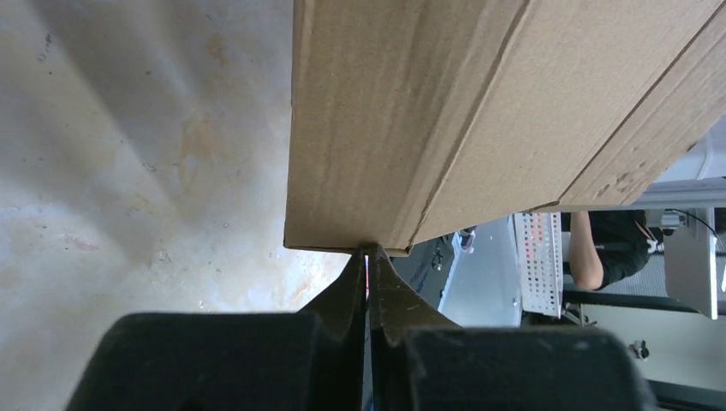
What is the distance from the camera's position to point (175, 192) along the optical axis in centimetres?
16.5

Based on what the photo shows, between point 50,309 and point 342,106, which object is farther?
point 50,309

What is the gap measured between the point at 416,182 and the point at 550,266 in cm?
89.2

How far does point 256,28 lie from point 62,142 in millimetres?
121

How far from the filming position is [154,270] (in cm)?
15.5

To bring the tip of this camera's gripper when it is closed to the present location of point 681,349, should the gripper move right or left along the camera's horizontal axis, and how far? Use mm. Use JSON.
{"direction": "right", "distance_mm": 2591}

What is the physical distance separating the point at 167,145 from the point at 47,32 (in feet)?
0.17

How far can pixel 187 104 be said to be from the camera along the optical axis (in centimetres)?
17.1

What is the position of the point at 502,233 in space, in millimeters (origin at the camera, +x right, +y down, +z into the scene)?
(275, 57, 765)

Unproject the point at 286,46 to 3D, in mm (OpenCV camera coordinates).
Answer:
(-52, -100, 231)

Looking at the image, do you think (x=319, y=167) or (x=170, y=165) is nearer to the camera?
(x=319, y=167)

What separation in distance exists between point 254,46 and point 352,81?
0.477ft

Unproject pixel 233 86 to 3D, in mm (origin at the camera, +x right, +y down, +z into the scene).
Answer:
(-72, -63, 194)

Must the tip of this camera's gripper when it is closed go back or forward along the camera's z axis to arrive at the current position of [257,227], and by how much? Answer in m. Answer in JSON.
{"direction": "forward", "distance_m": 0.056}

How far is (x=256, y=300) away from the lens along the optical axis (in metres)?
0.20

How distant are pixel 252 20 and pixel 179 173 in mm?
101

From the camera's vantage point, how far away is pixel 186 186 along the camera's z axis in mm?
169

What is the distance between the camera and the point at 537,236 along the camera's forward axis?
0.89 m

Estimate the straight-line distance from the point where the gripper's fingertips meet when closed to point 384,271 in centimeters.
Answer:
3.7

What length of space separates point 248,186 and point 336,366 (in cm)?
16.8

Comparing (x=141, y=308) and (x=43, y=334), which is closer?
(x=43, y=334)

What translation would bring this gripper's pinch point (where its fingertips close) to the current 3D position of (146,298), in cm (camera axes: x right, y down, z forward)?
(-9.2, 1.9, 0.3)

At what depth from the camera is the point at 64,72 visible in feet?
0.43

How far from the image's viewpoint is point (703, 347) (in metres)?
2.98

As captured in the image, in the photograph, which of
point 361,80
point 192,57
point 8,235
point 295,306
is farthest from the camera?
point 295,306

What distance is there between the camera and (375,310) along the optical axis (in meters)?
0.08

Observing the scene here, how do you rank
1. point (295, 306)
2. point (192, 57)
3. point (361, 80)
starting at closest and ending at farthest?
point (361, 80), point (192, 57), point (295, 306)
